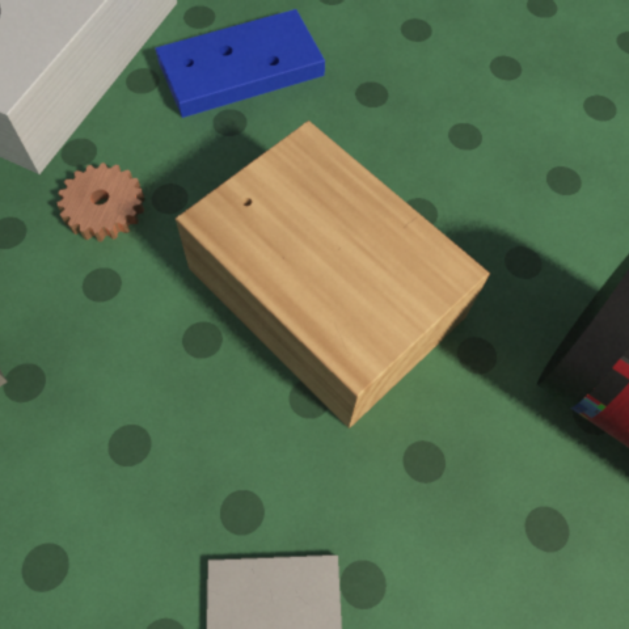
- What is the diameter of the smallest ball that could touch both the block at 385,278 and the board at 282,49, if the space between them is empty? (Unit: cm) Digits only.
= 5.8
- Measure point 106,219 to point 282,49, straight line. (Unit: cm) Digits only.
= 13.1
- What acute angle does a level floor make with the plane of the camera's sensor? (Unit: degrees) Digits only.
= 25
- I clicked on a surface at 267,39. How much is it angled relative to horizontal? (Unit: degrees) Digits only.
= 0
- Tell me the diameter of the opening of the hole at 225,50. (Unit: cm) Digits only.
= 0.7
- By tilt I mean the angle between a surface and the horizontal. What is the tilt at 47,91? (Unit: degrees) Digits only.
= 90
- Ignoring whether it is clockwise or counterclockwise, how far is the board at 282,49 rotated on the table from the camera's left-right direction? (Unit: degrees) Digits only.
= 23
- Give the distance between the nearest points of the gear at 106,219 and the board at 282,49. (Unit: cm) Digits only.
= 4.4
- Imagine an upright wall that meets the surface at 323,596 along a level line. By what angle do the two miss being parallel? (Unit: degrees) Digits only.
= 90
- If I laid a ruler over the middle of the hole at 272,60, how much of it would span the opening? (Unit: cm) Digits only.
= 0.7
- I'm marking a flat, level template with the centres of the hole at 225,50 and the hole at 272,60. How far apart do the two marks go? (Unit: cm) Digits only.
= 2.5
